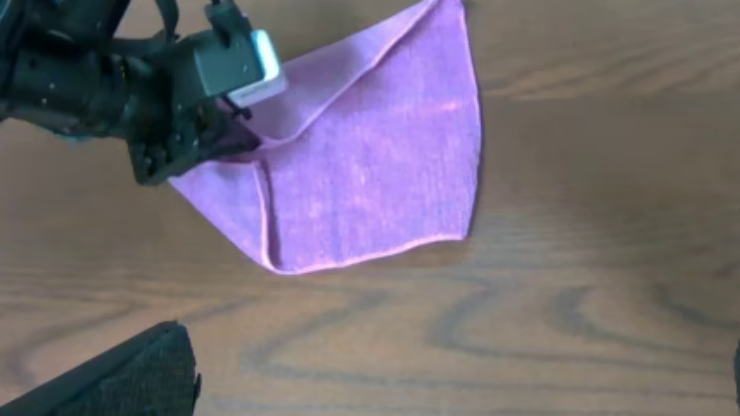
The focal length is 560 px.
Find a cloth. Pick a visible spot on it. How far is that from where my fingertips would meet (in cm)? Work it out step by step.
Where the fingertips would meet: pixel (455, 363), depth ≈ 9.5 cm
Cloth: pixel (351, 189), depth ≈ 48.5 cm
Forward = object depth - fingertip depth = 48.5 - 9.5 = 39.0 cm
Right of the fingertips ≈ -9.0 cm
Down from the fingertips ≈ -0.8 cm
Total distance = sqrt(forward^2 + right^2 + down^2) = sqrt(39.0^2 + (-9.0)^2 + (-0.8)^2) = 40.0 cm
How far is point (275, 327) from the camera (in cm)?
43.3
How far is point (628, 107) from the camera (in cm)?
51.8
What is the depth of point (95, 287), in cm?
45.5
